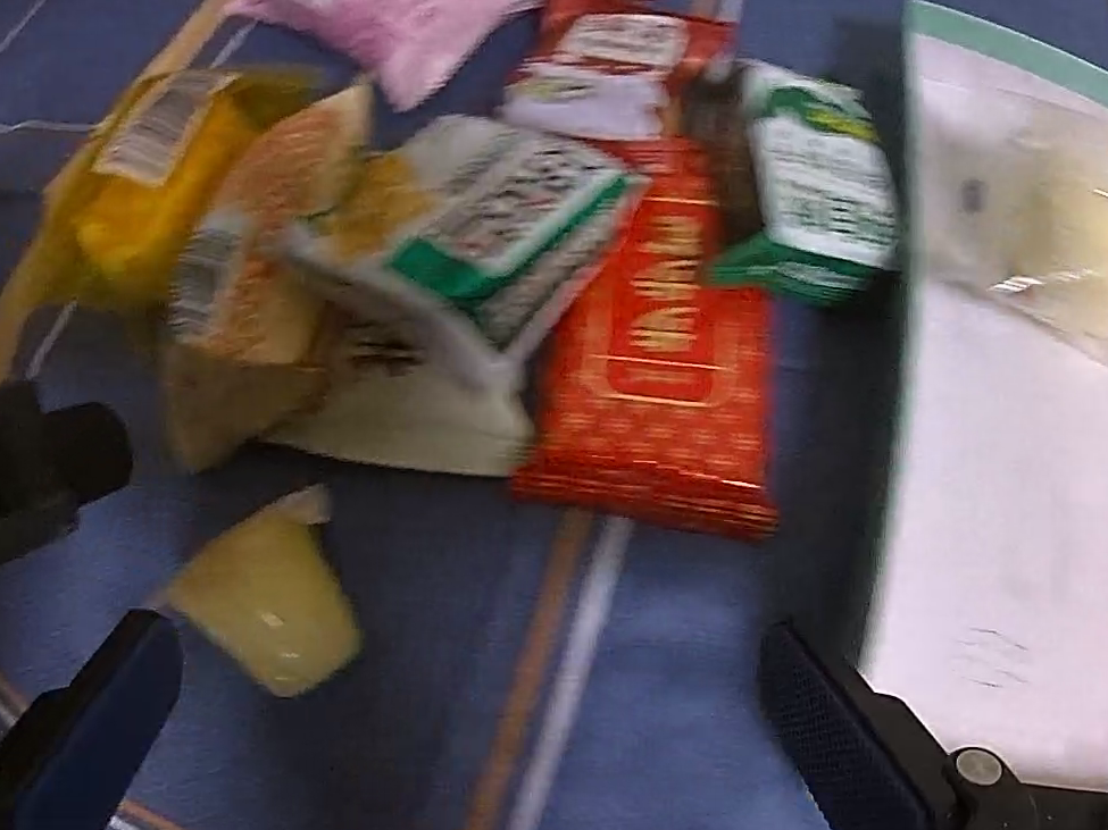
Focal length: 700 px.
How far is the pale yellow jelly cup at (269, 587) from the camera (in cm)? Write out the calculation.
Physical size: about 3.9 cm
Endpoints: (230, 528), (330, 678)
Size in the image = sqrt((330 - 230)^2 + (678 - 528)^2) = 180 px
Distance from the camera = focal length * physical size / size in the image = 700 * 3.9 / 180 = 15.2 cm
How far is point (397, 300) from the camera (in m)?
0.133
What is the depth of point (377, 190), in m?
0.153
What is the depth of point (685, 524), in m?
0.152
